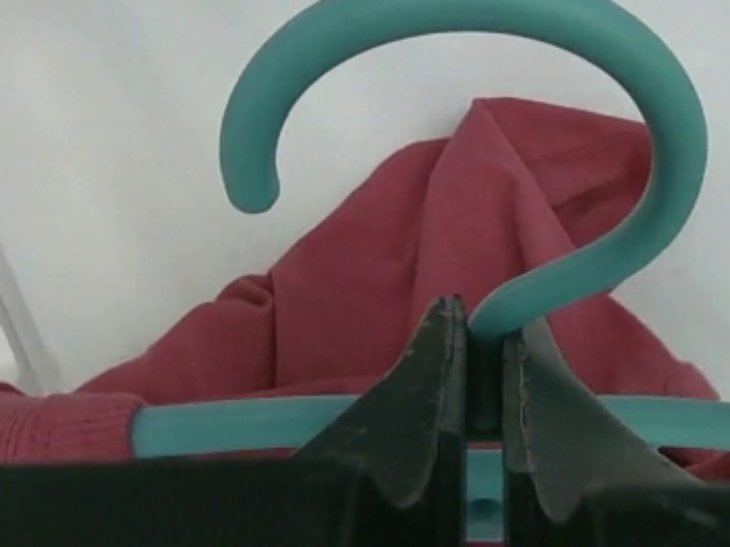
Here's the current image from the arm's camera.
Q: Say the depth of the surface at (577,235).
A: About 420 millimetres.
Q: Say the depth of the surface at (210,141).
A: About 440 millimetres.
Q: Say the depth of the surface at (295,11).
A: About 469 millimetres.
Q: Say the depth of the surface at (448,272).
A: About 379 millimetres.
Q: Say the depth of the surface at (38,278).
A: About 413 millimetres.
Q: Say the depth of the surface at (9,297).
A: About 409 millimetres.
